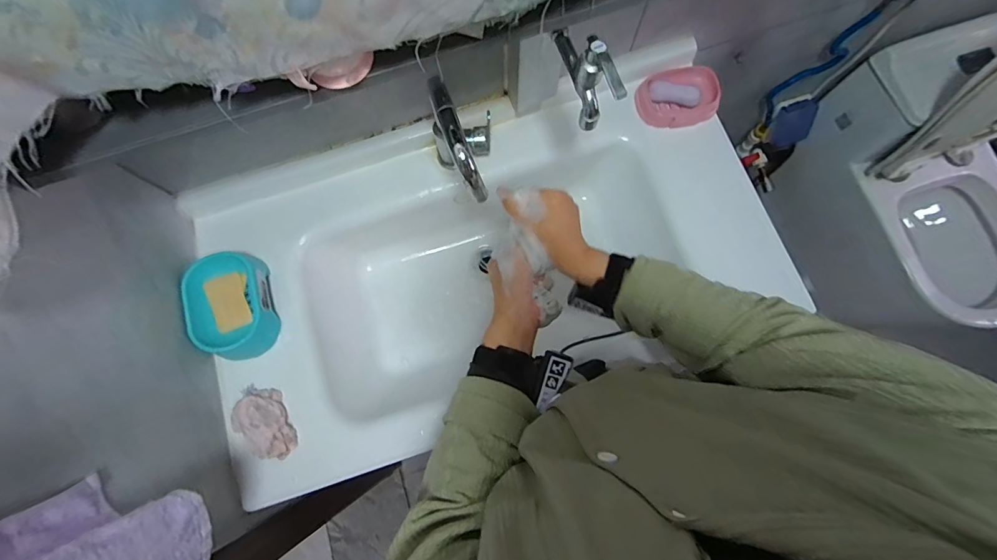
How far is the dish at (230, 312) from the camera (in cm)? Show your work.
Endpoints: (230, 251), (230, 360)
Real span ≈ 17.0 cm
Span in pixels = 360 − 251 = 109 px
Focal length ≈ 430 px
Depth = focal length × real span / span in pixels = 430 × 17.0 / 109 = 67.1 cm
